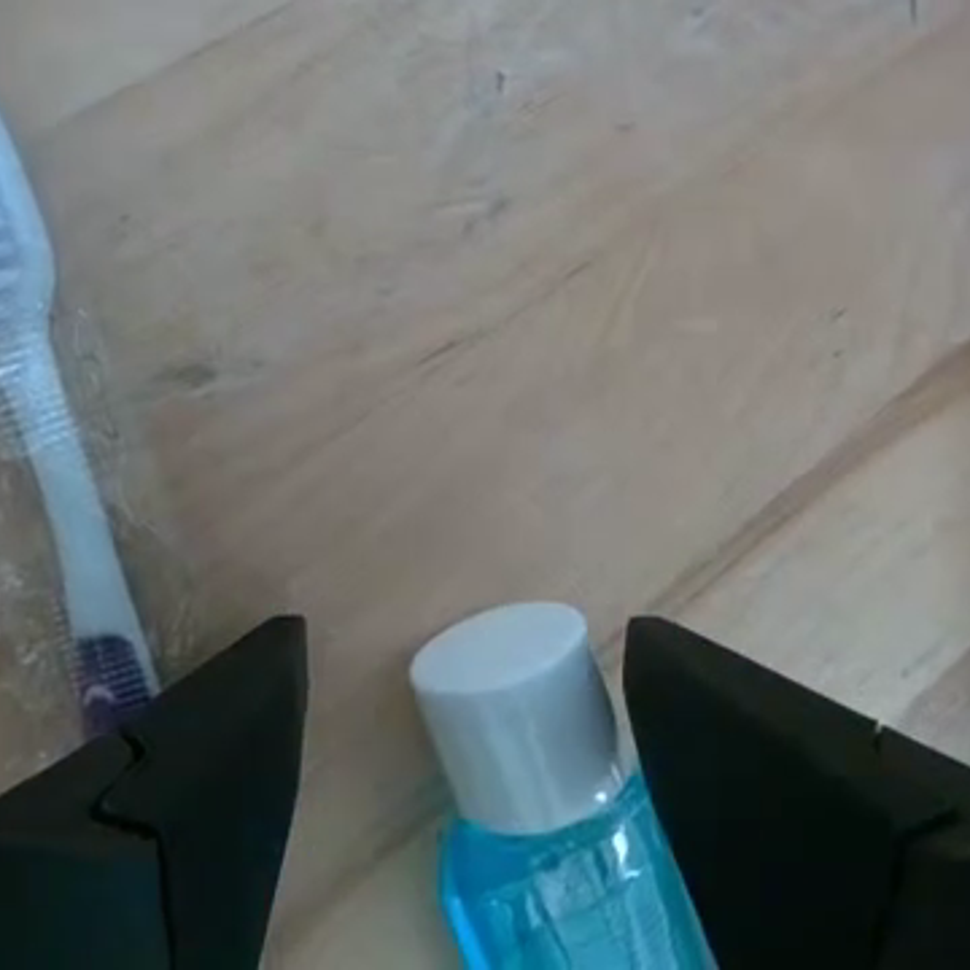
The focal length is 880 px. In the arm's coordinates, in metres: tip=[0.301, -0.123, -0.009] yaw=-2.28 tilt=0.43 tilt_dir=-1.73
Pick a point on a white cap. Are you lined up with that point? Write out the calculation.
White cap: pixel (548, 809)
Going straight down, the gripper lands at: (459, 645)
Error right in the picture: about 0.002 m
Error up in the picture: about -0.015 m
Picture right, in the arm's axes = (cos(yaw), sin(yaw)) = (cos(-2.28), sin(-2.28)) = (-0.651, -0.759)
Picture up, in the arm's axes = (-sin(yaw), cos(yaw)) = (0.759, -0.651)
Move = error right * picture right + error up * picture up = 0.002 * (-0.651, -0.759) + (-0.015) * (0.759, -0.651) = (-0.013, 0.008) m
Goal = tip + move = (0.301, -0.123) + (-0.013, 0.008) = (0.288, -0.115) m
Distance to move = sqrt((-0.013)^2 + 0.008^2) = 0.015 m
Lined up (within 0.02 m)? 0.015 < 0.02, so yes
